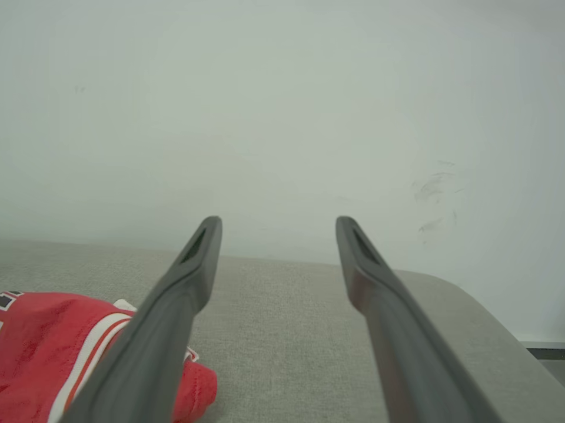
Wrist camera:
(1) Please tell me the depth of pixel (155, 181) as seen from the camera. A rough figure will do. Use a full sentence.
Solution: Pixel (155, 181) has a depth from the camera of 609 millimeters.
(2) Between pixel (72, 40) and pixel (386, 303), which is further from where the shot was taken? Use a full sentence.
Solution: Of pixel (386, 303) and pixel (72, 40), the one with the larger depth is pixel (72, 40).
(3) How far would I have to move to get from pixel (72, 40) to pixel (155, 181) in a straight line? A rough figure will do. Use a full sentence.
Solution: Pixel (155, 181) lies at a distance from pixel (72, 40) of about 309 millimeters.
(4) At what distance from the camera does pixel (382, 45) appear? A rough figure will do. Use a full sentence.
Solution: The camera sees pixel (382, 45) at a depth of 533 millimeters.
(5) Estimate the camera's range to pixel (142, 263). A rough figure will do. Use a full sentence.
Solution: The distance from the camera to pixel (142, 263) is 425 millimeters.
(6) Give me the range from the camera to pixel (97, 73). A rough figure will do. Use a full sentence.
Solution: The camera depth at pixel (97, 73) is 537 millimeters.
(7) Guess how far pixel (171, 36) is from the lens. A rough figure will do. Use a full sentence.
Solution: Judging by eye, pixel (171, 36) is 520 millimeters from the camera.
